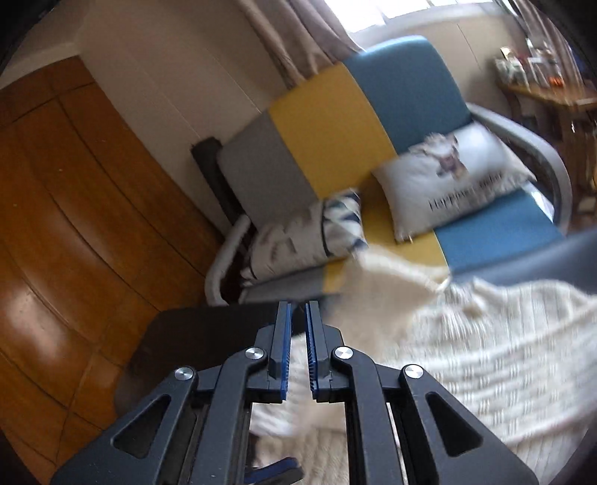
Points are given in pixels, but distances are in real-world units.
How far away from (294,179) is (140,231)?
0.928m

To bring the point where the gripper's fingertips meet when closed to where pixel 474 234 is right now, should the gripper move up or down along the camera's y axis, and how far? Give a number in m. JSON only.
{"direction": "up", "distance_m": 0.075}

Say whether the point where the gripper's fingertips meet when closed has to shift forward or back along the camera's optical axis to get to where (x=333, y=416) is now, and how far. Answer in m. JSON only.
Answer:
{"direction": "forward", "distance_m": 0.092}

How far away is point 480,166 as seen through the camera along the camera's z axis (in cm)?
47.8

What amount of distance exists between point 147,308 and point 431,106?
1592mm

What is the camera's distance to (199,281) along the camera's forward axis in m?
1.378

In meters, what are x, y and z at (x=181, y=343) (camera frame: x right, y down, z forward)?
(-0.350, 0.292, 0.605)

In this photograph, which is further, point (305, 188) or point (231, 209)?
point (231, 209)

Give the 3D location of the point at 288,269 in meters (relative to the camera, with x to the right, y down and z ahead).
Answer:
(-0.021, 0.072, 0.805)

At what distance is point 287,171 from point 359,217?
37.1 centimetres

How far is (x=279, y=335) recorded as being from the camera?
9.0 cm

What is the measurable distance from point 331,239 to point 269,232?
312mm

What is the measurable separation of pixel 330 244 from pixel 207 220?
1.165 metres

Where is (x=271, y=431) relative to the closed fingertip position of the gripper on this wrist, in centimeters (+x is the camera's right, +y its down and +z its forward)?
(-3.0, 19.8, 9.5)

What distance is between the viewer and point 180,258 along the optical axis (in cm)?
130.6

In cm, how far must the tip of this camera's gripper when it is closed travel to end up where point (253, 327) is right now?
37.5

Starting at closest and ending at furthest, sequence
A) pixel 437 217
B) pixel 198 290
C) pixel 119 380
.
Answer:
pixel 437 217, pixel 119 380, pixel 198 290

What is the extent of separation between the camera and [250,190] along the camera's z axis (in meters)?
1.049

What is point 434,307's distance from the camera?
25.2 cm

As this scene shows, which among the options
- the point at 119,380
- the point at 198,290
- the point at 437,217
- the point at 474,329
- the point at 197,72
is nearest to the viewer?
the point at 474,329

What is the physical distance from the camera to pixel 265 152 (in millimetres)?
929

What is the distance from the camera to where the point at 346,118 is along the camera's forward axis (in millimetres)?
745

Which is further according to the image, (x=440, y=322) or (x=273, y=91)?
(x=273, y=91)

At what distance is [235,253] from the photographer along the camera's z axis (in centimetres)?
97.8

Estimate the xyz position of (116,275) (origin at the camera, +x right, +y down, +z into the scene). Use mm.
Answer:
(-924, 137, 922)

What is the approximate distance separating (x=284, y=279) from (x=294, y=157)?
0.492m
